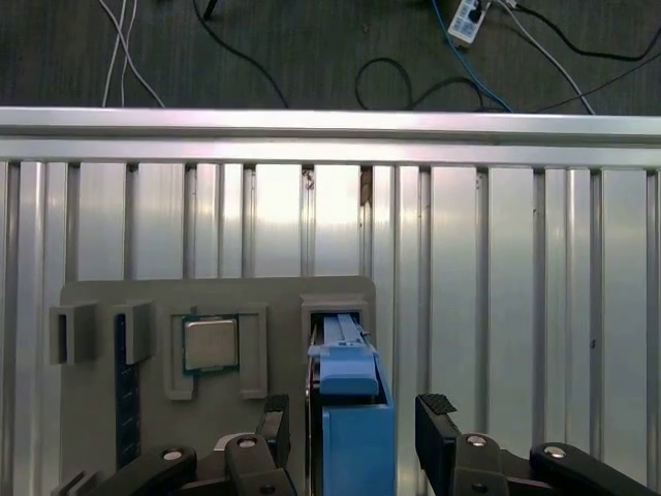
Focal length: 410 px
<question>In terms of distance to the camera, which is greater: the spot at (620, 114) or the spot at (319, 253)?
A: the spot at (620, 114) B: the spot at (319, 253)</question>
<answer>A</answer>
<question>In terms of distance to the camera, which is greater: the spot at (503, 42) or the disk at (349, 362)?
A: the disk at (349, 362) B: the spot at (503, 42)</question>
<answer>B</answer>
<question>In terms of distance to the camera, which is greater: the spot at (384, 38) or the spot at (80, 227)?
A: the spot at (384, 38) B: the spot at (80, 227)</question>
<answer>A</answer>
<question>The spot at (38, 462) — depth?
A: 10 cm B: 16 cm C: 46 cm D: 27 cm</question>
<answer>D</answer>
